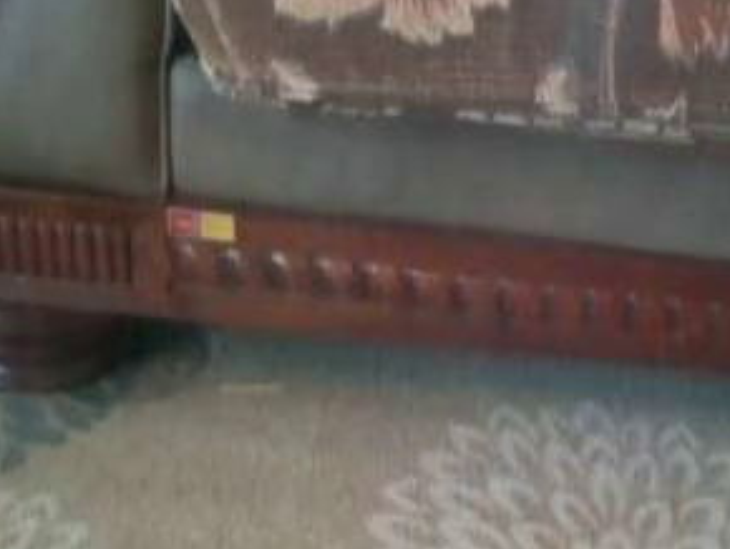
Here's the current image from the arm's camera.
Operator: Tell me if the surface at column 258, row 144 is nearer to the camera than 60 cm.
A. No B. Yes
Robot: A
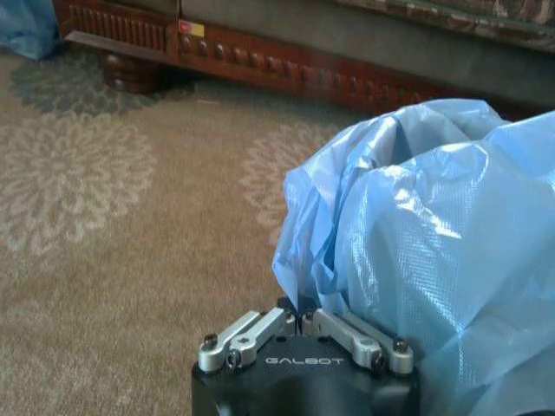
Operator: Tell me if the surface at column 528, row 87 is nearer to the camera than 40 cm.
A. No B. Yes
Robot: A
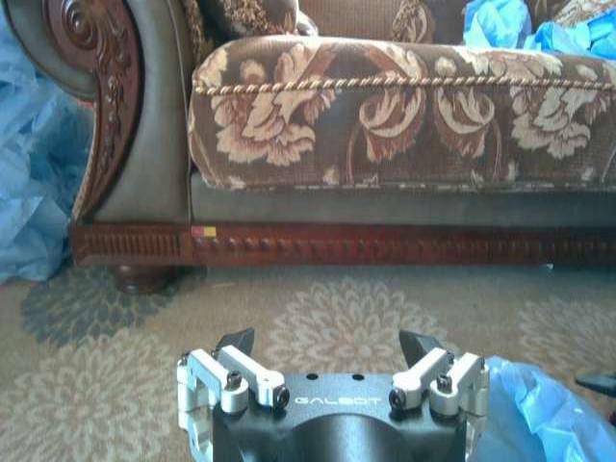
Operator: Tell me if the surface at column 394, row 323 is nearer to the camera than 100 cm.
A. Yes B. No
Robot: A
